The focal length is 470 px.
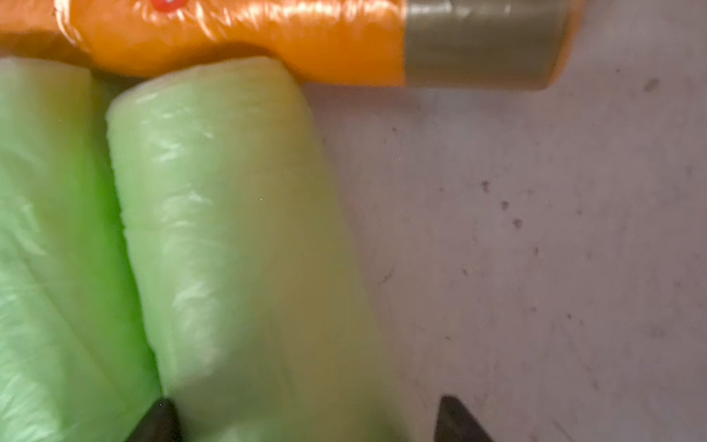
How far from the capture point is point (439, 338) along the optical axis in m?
0.131

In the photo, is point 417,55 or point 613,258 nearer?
point 417,55

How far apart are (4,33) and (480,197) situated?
129 mm

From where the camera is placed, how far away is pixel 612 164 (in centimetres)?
12.1

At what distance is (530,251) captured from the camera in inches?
4.95

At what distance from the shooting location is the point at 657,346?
12.3cm

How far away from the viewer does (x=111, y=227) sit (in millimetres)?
105

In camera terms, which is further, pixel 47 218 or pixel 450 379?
pixel 450 379

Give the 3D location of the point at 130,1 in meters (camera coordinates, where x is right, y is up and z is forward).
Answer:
(-0.051, 0.047, 0.098)

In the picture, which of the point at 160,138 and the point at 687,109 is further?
the point at 687,109

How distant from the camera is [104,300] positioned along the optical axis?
0.339 ft

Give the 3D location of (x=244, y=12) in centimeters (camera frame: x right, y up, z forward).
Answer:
(-2.4, 4.2, 9.5)

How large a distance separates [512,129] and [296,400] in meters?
0.081

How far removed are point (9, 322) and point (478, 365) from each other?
11.2 cm

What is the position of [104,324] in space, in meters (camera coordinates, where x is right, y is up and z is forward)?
(-0.056, -0.021, 0.103)

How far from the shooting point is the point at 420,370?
0.133 m

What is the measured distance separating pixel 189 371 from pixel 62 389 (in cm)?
3.3

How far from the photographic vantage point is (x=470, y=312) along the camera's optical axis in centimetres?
12.9

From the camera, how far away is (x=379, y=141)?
130mm

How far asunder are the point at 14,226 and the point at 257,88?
2.38 inches

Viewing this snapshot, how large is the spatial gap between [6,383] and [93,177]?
4.5 centimetres
